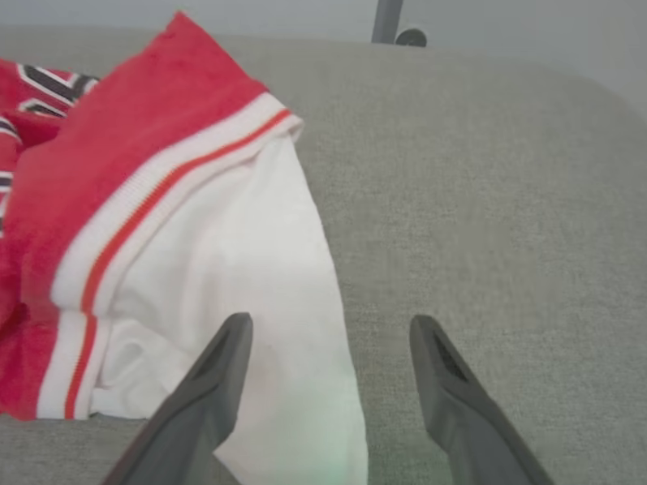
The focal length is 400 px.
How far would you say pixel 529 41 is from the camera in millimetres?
596

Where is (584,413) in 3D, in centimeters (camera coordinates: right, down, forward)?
(11.4, 7.5, 16.8)

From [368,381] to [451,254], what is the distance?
8.2 centimetres

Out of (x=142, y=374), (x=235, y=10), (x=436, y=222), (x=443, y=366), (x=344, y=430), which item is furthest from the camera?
(x=235, y=10)

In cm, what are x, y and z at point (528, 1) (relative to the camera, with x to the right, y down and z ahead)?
(28.0, -33.0, 54.2)

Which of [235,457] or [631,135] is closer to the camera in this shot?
[235,457]

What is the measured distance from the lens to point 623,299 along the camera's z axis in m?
0.207

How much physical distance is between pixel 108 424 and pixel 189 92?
0.408ft

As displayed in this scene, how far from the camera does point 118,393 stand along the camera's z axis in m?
0.143

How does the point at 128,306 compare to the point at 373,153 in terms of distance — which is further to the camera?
the point at 373,153

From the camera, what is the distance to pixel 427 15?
0.566 metres

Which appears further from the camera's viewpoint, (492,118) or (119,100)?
(492,118)

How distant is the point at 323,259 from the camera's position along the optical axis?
12.0 cm

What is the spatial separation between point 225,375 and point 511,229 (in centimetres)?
19.1

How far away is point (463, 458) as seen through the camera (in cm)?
6.9

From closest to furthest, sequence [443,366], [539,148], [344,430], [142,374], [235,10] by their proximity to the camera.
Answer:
[443,366], [344,430], [142,374], [539,148], [235,10]

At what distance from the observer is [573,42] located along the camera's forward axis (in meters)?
0.593

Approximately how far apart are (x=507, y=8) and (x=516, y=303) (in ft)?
1.736

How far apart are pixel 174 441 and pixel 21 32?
361mm

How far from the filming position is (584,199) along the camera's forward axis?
0.812 feet

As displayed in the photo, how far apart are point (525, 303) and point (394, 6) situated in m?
0.474

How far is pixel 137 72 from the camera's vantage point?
0.140m

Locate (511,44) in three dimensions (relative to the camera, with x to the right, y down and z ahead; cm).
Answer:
(28.2, -29.9, 60.1)
